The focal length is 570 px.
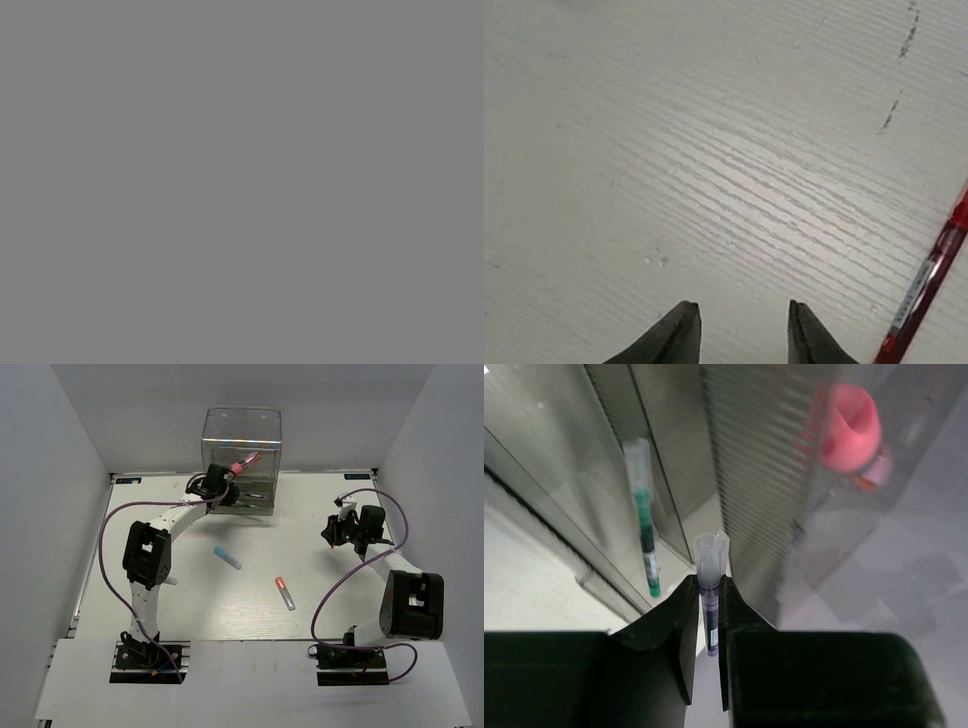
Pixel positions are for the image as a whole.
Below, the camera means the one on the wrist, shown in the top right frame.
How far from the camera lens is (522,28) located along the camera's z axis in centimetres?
28.1

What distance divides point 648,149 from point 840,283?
10.2 cm

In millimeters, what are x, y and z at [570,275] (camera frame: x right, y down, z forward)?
(-67, 40, 248)

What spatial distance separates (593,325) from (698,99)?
0.108 m

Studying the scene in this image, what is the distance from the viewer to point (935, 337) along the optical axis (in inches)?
8.54

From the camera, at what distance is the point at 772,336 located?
0.227m

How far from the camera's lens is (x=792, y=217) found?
0.783 ft

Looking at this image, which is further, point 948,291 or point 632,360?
point 948,291

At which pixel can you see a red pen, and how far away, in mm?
[947, 246], 220 mm

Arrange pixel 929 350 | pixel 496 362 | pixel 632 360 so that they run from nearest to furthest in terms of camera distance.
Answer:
pixel 632 360 → pixel 929 350 → pixel 496 362

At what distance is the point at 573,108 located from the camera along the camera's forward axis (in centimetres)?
26.7

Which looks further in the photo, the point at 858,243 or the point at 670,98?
the point at 670,98

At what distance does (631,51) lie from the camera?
0.883 ft

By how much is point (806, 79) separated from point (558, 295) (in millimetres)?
142

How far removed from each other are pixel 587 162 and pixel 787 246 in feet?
0.317

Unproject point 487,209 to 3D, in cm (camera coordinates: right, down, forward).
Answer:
(-10.6, 1.3, 26.1)

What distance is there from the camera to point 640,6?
10.80 inches

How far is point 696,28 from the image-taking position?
0.876ft
